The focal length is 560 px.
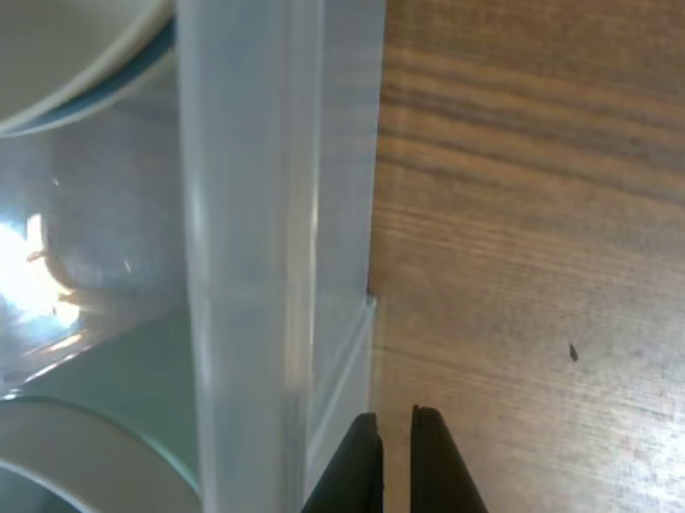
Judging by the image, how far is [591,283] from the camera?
0.582 feet

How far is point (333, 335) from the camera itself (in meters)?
0.200

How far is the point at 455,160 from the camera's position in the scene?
0.177 meters

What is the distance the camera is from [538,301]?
7.26 inches

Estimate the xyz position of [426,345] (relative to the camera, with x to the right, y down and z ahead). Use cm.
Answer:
(3.1, 3.2, 20.2)

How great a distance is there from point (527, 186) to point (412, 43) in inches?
2.26

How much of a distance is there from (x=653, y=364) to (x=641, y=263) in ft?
0.120

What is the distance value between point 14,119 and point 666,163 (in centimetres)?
17.2

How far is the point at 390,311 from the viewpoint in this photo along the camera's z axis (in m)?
0.201

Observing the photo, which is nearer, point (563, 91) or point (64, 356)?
point (563, 91)

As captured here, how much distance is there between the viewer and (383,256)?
0.639 feet

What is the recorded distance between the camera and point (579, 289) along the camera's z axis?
0.179 m

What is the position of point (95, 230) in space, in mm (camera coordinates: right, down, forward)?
(-96, -10, 226)

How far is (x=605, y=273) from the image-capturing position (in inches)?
6.88

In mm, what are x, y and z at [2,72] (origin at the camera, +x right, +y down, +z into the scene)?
(-82, -44, 138)

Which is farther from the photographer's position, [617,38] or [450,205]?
[450,205]

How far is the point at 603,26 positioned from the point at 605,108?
0.023 meters

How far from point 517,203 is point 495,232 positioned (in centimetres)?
1.2

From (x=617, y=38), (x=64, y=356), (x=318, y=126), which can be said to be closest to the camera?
(x=617, y=38)

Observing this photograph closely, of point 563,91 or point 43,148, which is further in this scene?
point 43,148

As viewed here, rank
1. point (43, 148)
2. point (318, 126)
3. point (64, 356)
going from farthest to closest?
1. point (64, 356)
2. point (43, 148)
3. point (318, 126)

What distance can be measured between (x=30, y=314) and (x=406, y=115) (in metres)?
0.184

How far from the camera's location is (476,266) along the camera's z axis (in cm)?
18.7
